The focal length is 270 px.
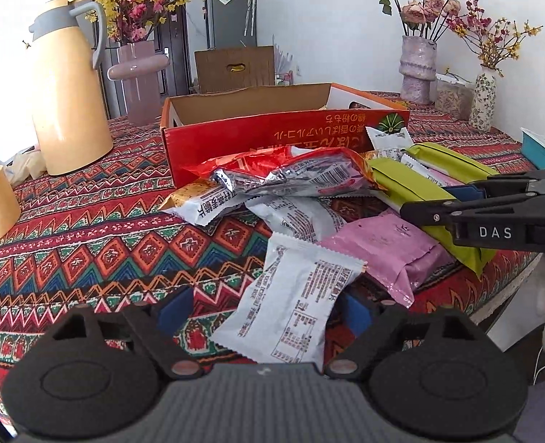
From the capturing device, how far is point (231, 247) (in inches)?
8.05

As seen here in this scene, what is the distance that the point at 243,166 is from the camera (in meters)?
0.197

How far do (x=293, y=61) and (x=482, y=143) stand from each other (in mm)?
1888

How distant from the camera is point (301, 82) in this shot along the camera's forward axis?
191.3 centimetres

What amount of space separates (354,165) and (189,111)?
0.366 metres

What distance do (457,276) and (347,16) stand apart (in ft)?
5.076

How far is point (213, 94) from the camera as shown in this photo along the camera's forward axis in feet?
1.425

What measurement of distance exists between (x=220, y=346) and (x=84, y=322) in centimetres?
8.3

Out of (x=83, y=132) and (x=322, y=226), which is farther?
(x=83, y=132)

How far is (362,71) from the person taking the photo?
3.959 feet

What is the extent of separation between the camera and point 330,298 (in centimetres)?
12.8

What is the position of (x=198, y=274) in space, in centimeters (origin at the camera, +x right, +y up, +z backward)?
(-5.2, -3.7, -18.3)

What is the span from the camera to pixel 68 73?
0.278m

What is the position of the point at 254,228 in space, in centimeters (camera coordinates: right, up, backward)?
(-1.5, -0.6, -22.4)

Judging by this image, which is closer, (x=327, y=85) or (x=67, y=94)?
(x=67, y=94)

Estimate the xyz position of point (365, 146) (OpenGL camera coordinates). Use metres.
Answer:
(0.123, 0.098, -0.332)

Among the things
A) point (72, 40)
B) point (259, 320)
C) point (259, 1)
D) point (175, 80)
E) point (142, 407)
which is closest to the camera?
point (142, 407)

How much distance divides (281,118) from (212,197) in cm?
12.2

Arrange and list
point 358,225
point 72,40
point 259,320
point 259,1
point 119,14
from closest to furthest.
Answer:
1. point 259,320
2. point 358,225
3. point 72,40
4. point 119,14
5. point 259,1

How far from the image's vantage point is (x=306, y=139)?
0.298m

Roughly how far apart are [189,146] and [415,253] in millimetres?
226

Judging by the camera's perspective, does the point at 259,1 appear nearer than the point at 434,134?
No

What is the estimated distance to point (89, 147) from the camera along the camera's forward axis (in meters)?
0.358
